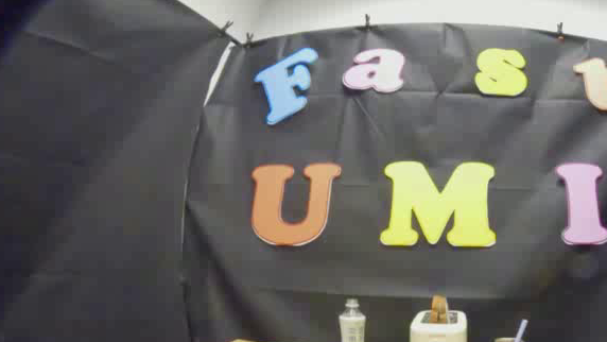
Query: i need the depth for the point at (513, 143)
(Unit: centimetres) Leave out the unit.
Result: 94.5
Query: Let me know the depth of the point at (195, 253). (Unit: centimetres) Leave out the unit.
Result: 124.1
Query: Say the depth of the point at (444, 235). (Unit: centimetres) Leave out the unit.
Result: 92.4
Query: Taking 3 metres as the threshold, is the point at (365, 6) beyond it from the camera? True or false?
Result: False
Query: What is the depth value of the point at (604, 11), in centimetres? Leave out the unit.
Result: 97.0
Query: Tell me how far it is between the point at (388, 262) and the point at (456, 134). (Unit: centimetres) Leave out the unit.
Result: 52.2
